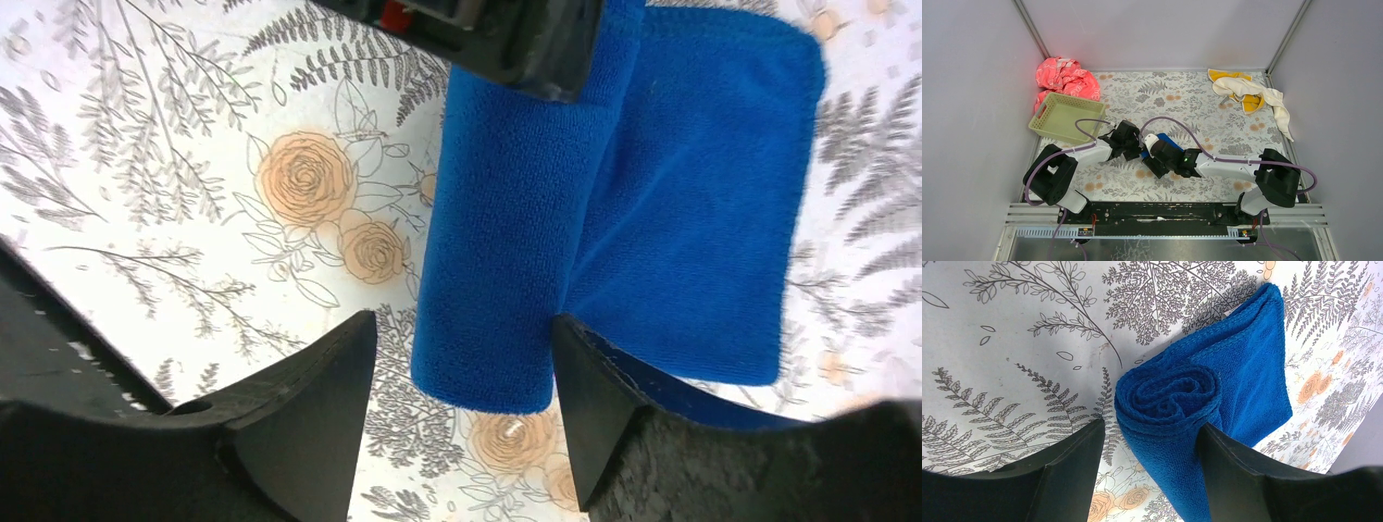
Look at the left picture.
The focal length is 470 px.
the roll located at 500,251 offset from the gripper tips along pointing direction: 21 mm
the roll located at 500,251 left or right of hand: right
